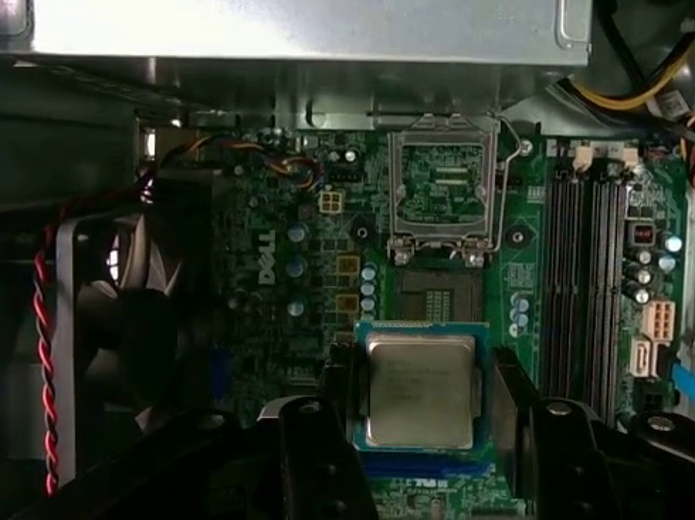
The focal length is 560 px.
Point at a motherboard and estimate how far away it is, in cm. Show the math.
Pixel: (450, 240)
Opposite edges: (224, 312), (676, 323)
Span in pixels = sqrt((676 - 224)**2 + (323 - 312)**2) = 452 px
Actual span ~ 21.5 cm
Depth = focal length * actual span / span in pixels = 560 * 21.5 / 452 = 26.6 cm
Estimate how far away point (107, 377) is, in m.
0.160
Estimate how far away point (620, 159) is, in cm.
26.4
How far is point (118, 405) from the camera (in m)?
0.166
